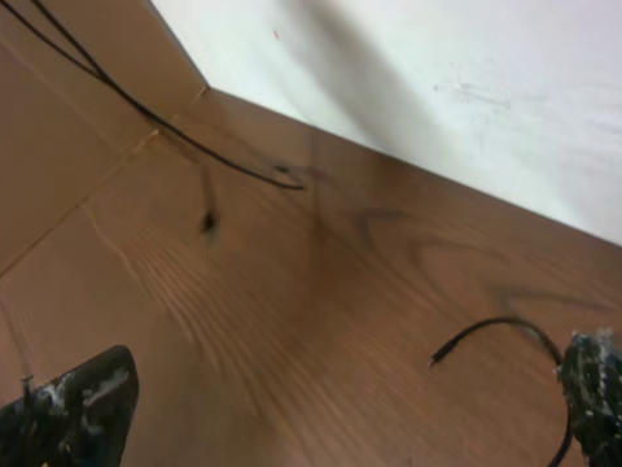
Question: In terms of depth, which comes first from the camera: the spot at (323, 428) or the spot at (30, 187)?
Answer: the spot at (323, 428)

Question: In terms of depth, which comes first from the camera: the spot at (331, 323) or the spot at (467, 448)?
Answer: the spot at (467, 448)

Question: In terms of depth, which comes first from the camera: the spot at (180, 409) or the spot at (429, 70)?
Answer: the spot at (429, 70)

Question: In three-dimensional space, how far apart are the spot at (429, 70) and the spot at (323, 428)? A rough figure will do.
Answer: 36 cm

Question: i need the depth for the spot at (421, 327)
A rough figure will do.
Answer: 43 cm

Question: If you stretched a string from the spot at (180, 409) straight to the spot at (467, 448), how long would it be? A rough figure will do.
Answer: 31 cm

